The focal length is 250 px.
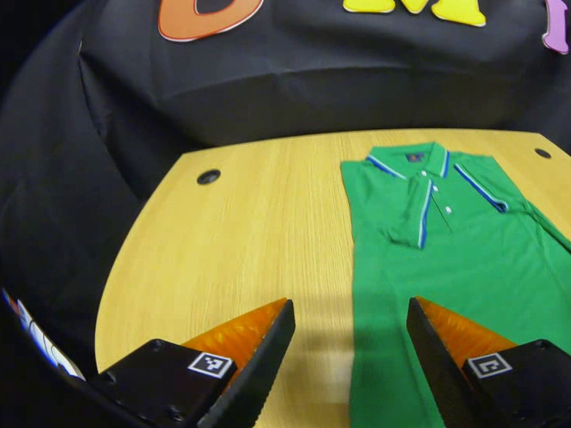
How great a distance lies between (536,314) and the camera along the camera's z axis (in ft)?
0.447

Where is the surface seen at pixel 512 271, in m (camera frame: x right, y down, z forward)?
(0.255, 0.083, 0.187)

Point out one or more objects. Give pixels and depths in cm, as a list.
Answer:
- wooden table [235,248]: 32.4 cm
- green polo shirt [473,256]: 22.1 cm

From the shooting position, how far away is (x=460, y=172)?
0.341 m

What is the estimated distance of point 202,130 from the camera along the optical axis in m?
0.558

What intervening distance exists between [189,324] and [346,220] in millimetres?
253

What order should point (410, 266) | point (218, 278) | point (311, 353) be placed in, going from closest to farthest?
point (311, 353) < point (410, 266) < point (218, 278)

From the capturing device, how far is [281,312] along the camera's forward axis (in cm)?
13.2

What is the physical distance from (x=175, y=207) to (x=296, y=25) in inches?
18.61

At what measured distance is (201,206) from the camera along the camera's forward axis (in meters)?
0.410

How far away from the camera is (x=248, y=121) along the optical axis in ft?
1.781

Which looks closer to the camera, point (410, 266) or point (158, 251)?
point (410, 266)

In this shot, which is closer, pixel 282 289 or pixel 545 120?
pixel 282 289

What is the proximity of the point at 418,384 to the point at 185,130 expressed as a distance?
0.685 metres

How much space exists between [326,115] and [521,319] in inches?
22.14

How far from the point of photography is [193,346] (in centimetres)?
9.4

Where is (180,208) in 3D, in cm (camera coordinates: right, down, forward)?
(-19.3, -1.0, 41.8)

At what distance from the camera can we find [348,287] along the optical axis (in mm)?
247
